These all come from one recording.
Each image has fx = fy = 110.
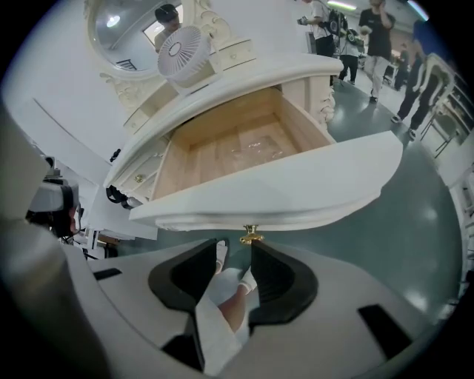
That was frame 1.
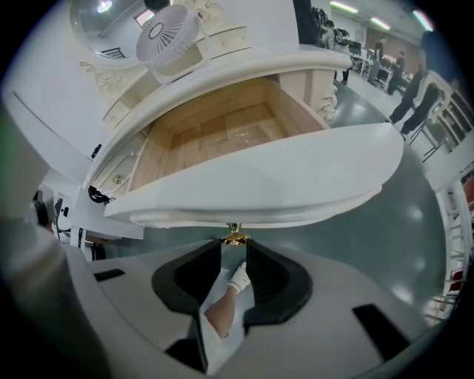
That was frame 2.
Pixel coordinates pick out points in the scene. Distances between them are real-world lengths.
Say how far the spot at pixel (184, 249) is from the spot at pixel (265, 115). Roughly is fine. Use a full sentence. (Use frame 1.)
A straight line from the spot at pixel (184, 249) to the spot at pixel (265, 115) would be 0.36 m long.
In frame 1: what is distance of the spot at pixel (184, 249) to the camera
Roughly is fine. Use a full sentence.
Seen from the camera, the spot at pixel (184, 249) lies at a depth of 0.08 m.
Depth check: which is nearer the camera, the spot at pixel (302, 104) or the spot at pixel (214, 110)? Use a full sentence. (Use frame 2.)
Looking at the spot at pixel (302, 104) and the spot at pixel (214, 110), what sits nearer the lens is the spot at pixel (302, 104).
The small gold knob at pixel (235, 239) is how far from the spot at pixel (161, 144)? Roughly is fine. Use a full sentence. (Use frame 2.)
distance from the spot at pixel (161, 144) to the small gold knob at pixel (235, 239) is roughly 0.30 m
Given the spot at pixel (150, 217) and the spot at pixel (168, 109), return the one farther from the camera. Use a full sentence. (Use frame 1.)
As for the spot at pixel (150, 217) and the spot at pixel (168, 109), the farther away is the spot at pixel (168, 109).
